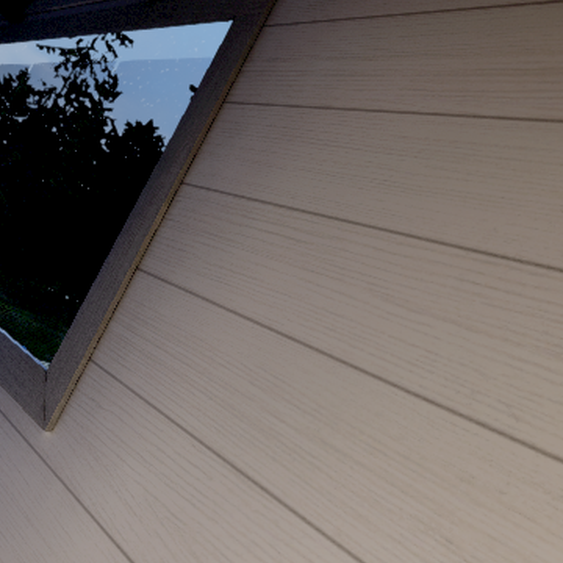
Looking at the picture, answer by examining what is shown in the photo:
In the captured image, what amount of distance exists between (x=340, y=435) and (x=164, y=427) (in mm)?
343

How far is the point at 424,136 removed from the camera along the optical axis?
0.83 m

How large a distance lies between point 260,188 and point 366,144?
9.0 inches

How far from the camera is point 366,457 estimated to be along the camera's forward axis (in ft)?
2.30

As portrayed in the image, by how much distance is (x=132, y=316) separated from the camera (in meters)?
1.06

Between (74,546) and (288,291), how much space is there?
0.60 meters

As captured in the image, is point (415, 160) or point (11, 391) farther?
point (11, 391)

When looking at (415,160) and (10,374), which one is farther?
(10,374)

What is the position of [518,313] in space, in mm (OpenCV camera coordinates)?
(306, 39, 661)

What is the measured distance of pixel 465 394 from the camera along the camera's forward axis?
662mm

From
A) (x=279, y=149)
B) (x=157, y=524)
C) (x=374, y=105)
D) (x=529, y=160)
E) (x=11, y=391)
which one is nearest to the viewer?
(x=529, y=160)

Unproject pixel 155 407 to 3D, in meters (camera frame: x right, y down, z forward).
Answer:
(-0.23, 0.23, 0.93)

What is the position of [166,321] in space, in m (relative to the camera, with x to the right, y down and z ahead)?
(-0.23, 0.08, 1.00)

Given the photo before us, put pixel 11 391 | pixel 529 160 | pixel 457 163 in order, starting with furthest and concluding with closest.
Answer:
1. pixel 11 391
2. pixel 457 163
3. pixel 529 160

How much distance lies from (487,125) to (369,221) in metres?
0.23

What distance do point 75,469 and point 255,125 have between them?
79cm

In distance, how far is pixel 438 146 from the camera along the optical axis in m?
0.81

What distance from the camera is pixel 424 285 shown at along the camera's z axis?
2.43 feet

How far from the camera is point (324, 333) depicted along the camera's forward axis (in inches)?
31.5

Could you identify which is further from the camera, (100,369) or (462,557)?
(100,369)

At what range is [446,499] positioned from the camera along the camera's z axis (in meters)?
0.63

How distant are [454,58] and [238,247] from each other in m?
0.51

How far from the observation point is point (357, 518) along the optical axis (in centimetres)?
68
